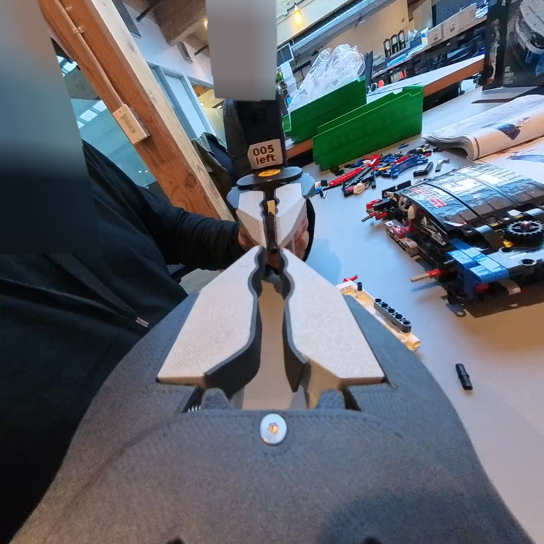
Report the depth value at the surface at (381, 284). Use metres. The depth is 0.249 m.
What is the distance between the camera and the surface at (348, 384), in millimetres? 63 mm or so.
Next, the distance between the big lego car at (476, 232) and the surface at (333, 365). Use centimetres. ~18.6 cm
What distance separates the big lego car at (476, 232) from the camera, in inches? 6.9 in, roughly.
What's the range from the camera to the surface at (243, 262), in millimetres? Close to 117 mm.
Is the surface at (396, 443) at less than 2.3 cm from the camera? no
